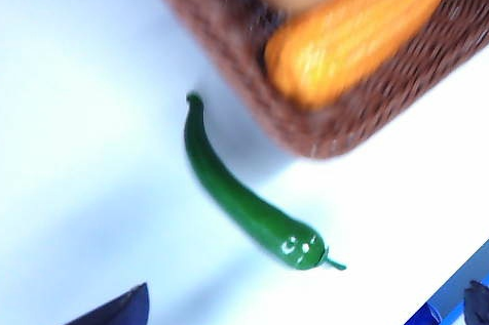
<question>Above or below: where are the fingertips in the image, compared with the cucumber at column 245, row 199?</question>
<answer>below</answer>
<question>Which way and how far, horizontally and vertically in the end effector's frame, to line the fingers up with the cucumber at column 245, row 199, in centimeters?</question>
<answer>4.2 centimeters left; 3.3 centimeters down</answer>
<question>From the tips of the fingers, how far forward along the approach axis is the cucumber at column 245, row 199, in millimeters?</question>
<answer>175 millimeters</answer>
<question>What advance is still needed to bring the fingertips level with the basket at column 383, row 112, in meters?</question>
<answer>0.151 meters</answer>
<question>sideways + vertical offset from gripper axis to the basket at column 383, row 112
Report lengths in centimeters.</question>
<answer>4.2 centimeters right; 2.8 centimeters up</answer>
